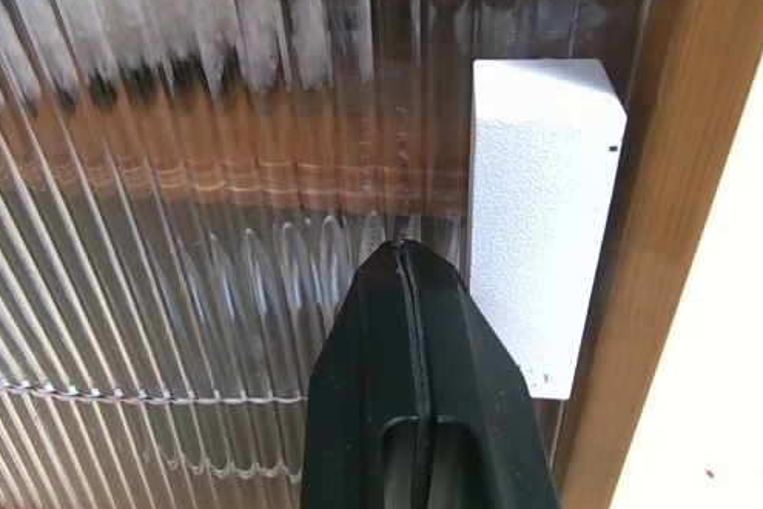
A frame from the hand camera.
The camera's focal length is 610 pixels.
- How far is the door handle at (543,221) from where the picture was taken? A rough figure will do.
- Depth: 8 centimetres.
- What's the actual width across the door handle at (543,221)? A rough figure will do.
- The door handle at (543,221): about 2 centimetres.
